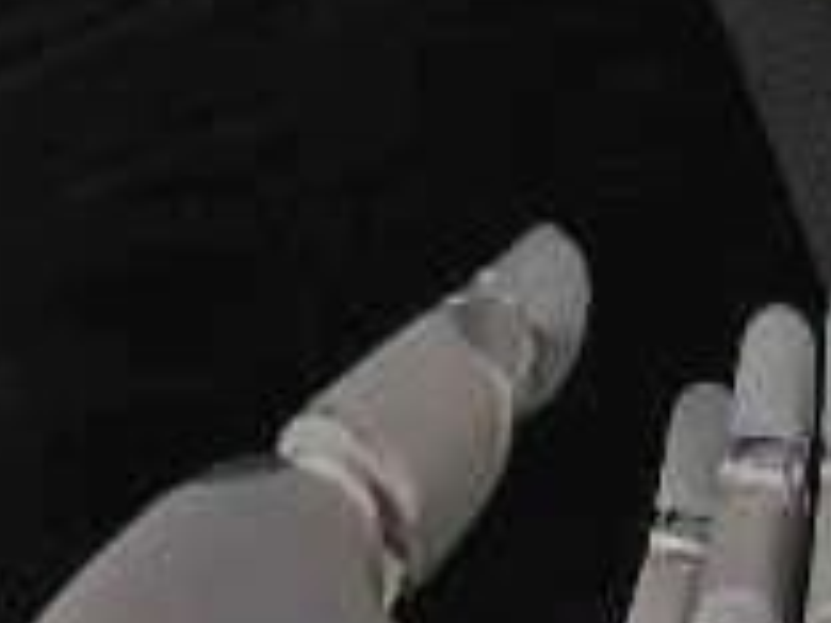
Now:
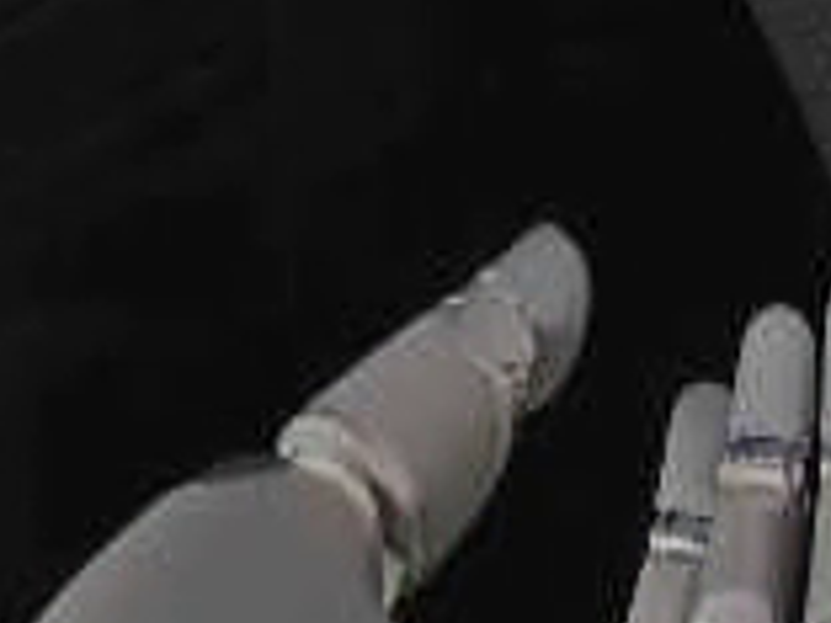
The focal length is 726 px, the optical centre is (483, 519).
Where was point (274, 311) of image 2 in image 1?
[290, 381]
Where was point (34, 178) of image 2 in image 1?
[67, 207]
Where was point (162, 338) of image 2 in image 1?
[179, 390]
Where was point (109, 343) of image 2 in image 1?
[126, 387]
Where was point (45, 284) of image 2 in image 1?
[68, 317]
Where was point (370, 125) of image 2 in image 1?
[399, 205]
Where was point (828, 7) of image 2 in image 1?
out of view
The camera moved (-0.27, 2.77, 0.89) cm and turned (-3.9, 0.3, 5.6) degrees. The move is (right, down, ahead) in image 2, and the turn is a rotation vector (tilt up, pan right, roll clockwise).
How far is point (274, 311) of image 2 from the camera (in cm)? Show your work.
Same point in image 1: (290, 381)
Lens distortion: too large to triangulate
Estimated depth ~ 74.6 cm
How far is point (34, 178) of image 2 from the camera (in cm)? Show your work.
Same point in image 1: (67, 207)
Lens distortion: too large to triangulate
Estimated depth ~ 88.7 cm
